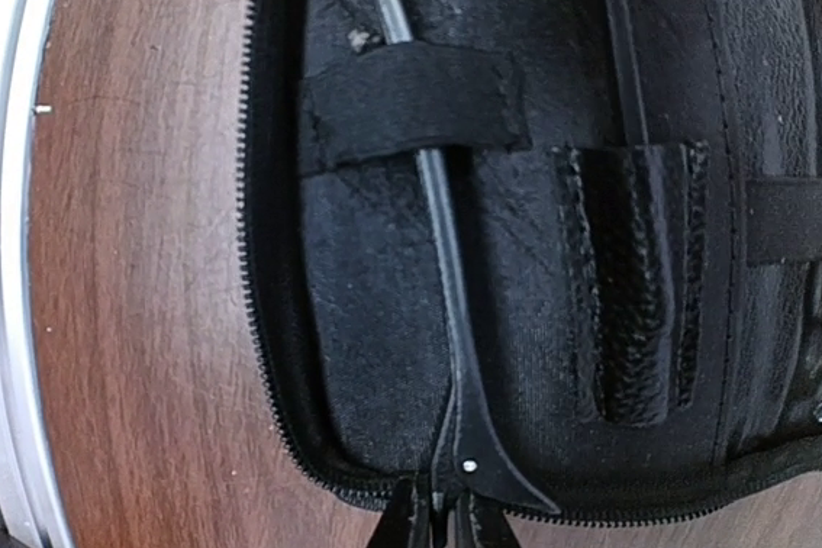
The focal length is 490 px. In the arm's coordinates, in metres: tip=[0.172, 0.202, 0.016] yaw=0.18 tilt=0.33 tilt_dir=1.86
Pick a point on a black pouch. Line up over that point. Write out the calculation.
Black pouch: pixel (550, 215)
Spot straight below the gripper: (441, 488)
Gap right in the picture ~ 0.021 m
Gap up in the picture ~ 0.057 m
Picture right, in the arm's axes = (cos(yaw), sin(yaw)) = (cos(0.18), sin(0.18)) = (0.984, 0.179)
Picture up, in the arm's axes = (-sin(yaw), cos(yaw)) = (-0.179, 0.984)
Move = gap right * picture right + gap up * picture up = 0.021 * (0.984, 0.179) + 0.057 * (-0.179, 0.984) = (0.010, 0.060) m
New position = tip + move = (0.172, 0.202) + (0.010, 0.060) = (0.182, 0.262) m
Length of the move = sqrt(0.010**2 + 0.060**2) = 0.061 m
Lined up before the move (within 0.02 m)? 0.061 >= 0.02, so no
